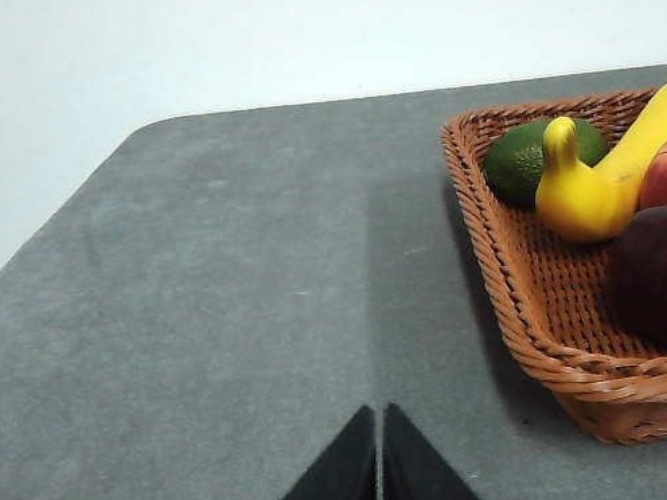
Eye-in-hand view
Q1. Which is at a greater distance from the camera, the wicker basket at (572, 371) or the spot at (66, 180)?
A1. spot at (66, 180)

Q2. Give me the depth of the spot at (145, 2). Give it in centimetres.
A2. 67.8

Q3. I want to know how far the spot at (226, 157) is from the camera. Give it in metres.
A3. 0.606

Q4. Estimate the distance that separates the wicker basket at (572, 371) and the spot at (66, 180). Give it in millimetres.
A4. 718

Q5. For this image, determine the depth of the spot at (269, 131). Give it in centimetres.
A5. 66.1

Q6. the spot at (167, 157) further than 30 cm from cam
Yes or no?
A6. yes

